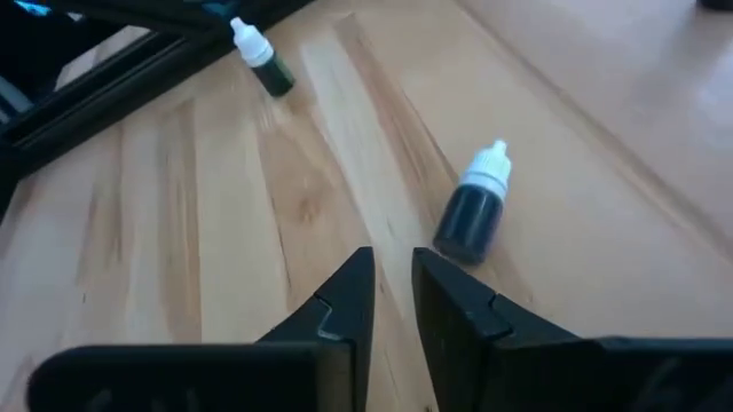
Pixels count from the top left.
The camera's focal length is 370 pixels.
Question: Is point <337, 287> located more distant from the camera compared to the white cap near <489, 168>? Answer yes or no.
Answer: no

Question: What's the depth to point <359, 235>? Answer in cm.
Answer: 16.1 cm

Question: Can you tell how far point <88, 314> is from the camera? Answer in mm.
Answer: 202 mm

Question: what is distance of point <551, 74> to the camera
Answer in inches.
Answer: 6.5 in

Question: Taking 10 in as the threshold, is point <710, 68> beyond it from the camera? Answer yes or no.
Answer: no

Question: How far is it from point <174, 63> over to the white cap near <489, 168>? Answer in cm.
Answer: 27.0 cm

